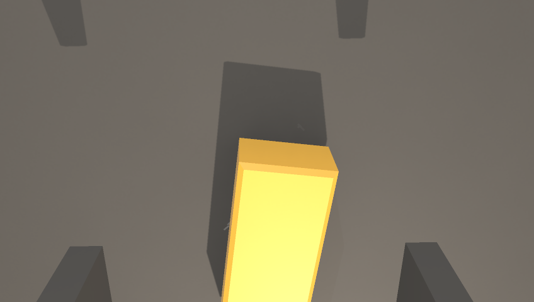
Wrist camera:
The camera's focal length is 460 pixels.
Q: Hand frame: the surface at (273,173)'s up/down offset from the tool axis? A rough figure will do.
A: 15 mm up
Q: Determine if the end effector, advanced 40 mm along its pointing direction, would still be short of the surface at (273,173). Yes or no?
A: no
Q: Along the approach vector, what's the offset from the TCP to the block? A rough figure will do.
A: 25 mm
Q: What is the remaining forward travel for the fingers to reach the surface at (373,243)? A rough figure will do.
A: 45 mm
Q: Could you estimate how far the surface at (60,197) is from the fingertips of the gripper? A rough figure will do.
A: 74 mm
